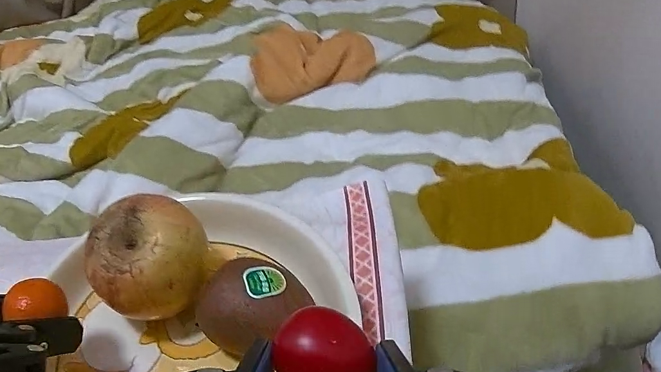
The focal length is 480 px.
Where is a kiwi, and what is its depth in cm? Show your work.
Position in the image: (248, 298)
Endpoints: (206, 335), (286, 269)
Size in the image = √((286 − 206)² + (335 − 269)²) = 104 px
Actual size ≈ 5.5 cm
Distance = focal length × actual size ÷ size in the image = 480 × 5.5 ÷ 104 = 25.4 cm
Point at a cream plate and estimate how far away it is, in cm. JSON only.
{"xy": [144, 353], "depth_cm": 26.4}
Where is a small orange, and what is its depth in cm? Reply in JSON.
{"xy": [37, 298], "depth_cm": 21.2}
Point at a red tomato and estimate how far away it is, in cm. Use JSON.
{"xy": [322, 353], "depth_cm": 13.5}
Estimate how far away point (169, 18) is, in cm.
100.7
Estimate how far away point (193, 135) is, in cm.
65.3
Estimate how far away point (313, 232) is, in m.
0.278
